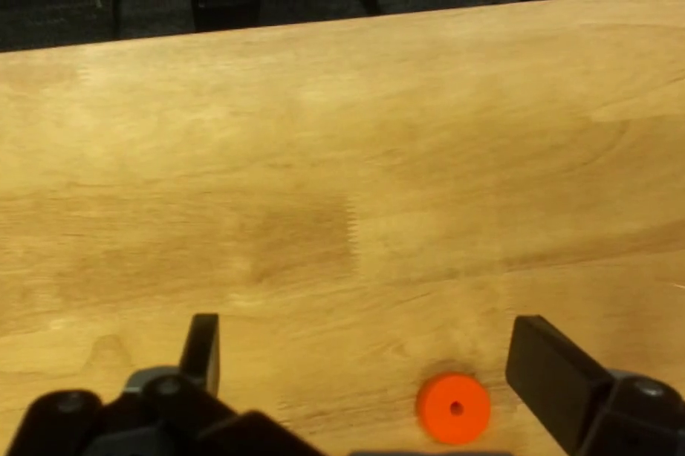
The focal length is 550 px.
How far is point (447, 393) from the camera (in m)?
0.286
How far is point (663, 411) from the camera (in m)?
0.105
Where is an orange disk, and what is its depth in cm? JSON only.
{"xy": [452, 405], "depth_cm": 29.3}
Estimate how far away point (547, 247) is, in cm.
30.0
